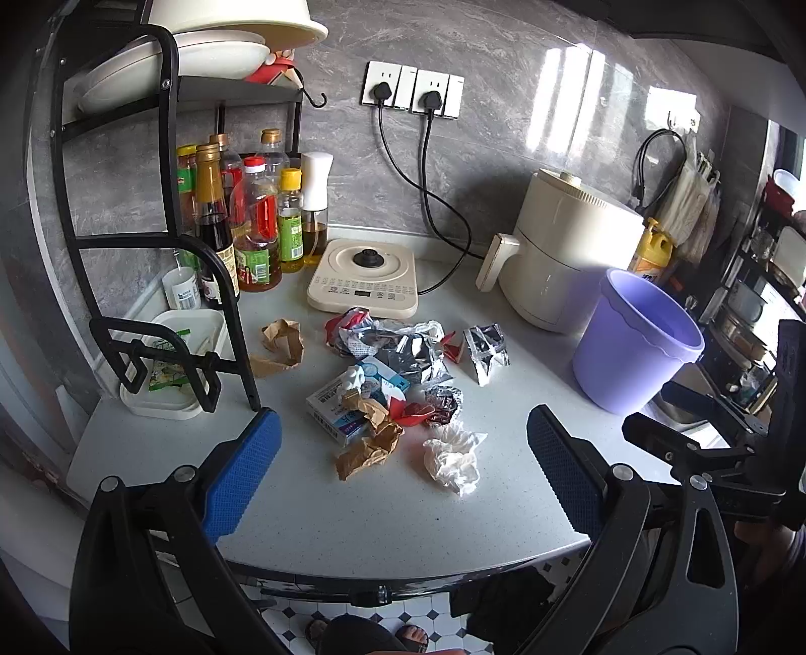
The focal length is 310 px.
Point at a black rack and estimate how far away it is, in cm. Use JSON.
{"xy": [245, 94], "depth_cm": 21.5}
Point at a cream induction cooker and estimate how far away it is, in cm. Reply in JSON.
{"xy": [356, 273], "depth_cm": 51.4}
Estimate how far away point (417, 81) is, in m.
0.428
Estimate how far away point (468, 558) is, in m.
0.222
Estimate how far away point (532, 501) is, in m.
0.274
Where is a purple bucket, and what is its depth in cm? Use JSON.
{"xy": [639, 337], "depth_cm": 30.0}
